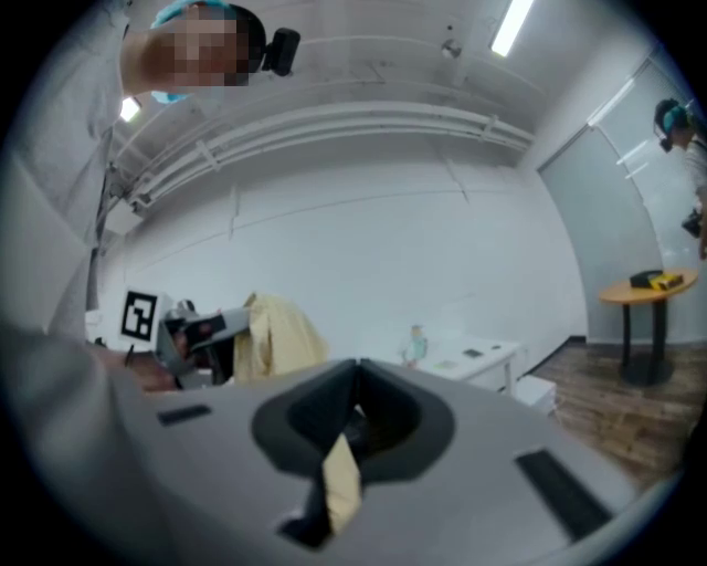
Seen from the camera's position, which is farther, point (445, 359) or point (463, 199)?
point (463, 199)

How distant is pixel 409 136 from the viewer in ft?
5.576

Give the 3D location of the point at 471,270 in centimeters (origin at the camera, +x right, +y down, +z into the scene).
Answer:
(105.4, -9.3, 135.8)

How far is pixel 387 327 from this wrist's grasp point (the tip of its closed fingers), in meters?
1.238

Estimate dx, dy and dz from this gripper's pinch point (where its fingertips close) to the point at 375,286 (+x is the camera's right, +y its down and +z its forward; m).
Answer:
(0.157, -0.001, 1.226)

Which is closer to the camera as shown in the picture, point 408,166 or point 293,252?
point 293,252

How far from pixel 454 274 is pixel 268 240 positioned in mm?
1699

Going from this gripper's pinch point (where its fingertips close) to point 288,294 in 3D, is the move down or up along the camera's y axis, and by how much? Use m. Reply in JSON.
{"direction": "down", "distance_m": 0.064}

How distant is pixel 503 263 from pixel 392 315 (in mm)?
1283

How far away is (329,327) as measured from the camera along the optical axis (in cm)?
127.6

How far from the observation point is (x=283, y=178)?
5.176ft

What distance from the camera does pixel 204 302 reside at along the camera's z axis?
1.315 m

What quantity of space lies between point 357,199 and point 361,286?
0.824m

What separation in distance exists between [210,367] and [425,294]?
1.390 m

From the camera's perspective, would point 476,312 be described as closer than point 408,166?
Yes

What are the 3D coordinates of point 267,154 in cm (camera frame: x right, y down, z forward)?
(-110.6, -157.8, 164.8)

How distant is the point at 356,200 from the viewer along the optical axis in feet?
4.833

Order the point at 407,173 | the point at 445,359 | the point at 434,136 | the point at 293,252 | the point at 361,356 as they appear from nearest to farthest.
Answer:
the point at 445,359, the point at 361,356, the point at 293,252, the point at 407,173, the point at 434,136

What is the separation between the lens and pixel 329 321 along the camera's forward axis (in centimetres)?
128.5

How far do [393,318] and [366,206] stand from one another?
3.371ft

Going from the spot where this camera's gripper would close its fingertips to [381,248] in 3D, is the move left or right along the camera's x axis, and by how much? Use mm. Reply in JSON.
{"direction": "right", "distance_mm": 221}

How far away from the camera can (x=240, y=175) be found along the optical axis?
5.264 ft

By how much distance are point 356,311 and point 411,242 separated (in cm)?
75.6

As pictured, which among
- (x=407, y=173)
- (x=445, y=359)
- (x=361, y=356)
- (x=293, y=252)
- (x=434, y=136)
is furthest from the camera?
(x=434, y=136)

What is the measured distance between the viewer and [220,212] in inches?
59.18

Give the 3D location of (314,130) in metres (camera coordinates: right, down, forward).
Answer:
(-0.379, -1.345, 1.182)

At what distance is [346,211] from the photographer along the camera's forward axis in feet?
4.760
